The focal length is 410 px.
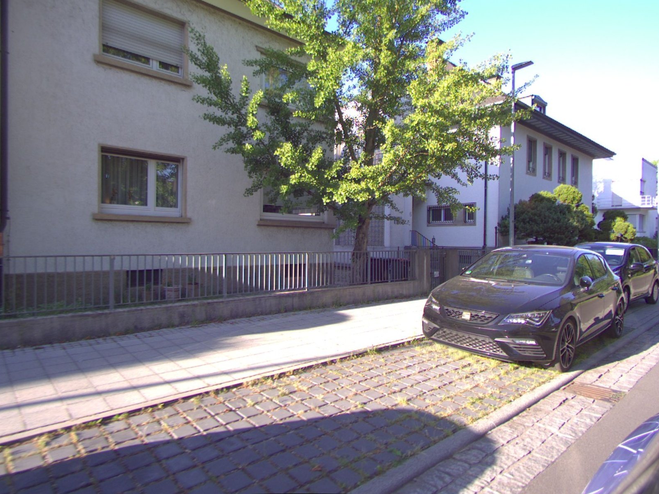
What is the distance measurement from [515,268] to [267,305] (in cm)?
411

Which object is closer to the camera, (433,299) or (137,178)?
(433,299)

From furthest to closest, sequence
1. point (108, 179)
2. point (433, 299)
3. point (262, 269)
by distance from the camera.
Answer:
point (262, 269)
point (108, 179)
point (433, 299)

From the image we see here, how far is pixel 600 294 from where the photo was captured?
587 cm

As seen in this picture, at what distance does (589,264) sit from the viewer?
605 cm

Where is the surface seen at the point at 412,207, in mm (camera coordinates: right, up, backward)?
(4408, 2053, -22297)

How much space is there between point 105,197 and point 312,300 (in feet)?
16.5

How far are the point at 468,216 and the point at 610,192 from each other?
100 ft

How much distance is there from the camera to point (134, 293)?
8417mm

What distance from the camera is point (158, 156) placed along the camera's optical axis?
9046mm

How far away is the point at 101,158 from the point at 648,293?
13.7 meters

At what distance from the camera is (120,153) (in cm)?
846

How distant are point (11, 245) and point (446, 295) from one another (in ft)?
24.6

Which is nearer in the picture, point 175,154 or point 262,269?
point 175,154

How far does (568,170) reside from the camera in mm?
26930

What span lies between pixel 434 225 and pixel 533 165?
649 cm

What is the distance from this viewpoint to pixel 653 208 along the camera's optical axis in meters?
44.1

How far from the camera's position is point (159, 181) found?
31.0 ft

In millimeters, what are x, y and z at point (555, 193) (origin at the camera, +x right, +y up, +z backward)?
(10842, 2508, -20492)

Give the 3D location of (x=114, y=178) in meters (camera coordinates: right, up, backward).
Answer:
(-4.78, 1.46, -8.76)

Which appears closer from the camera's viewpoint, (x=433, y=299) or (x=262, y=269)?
(x=433, y=299)

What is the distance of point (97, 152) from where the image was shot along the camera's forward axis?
8004 mm

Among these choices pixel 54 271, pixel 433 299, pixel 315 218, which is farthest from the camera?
pixel 315 218
